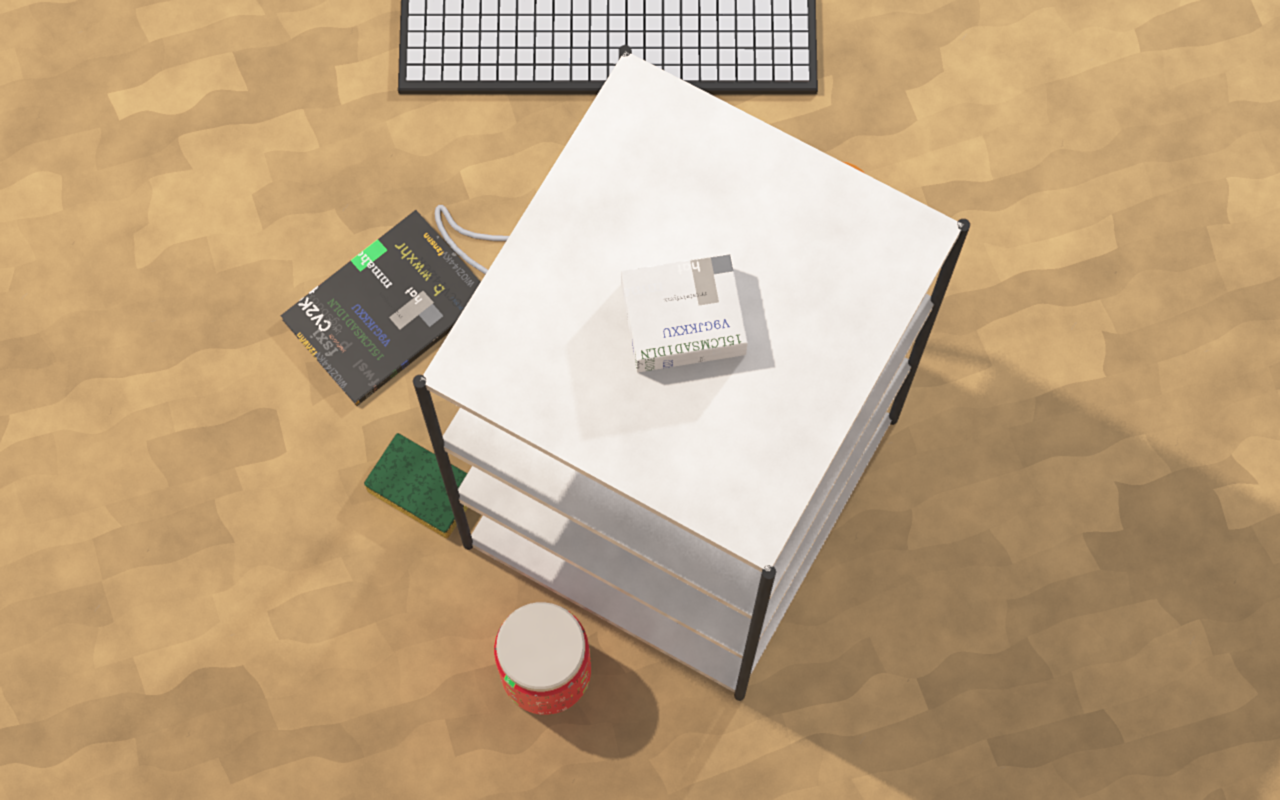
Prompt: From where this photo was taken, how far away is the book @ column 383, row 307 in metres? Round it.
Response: 2.3 m.

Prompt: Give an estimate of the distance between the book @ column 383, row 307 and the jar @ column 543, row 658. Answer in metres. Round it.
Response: 0.4 m.

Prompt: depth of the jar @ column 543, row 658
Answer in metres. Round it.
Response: 2.1 m.

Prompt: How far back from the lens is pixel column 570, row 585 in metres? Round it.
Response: 2.2 m.

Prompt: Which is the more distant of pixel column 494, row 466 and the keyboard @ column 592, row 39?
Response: The keyboard @ column 592, row 39.

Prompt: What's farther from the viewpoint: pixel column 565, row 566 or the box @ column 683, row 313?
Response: Pixel column 565, row 566.

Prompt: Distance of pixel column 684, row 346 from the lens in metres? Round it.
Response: 1.7 m.

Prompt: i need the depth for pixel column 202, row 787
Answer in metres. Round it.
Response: 2.2 m.

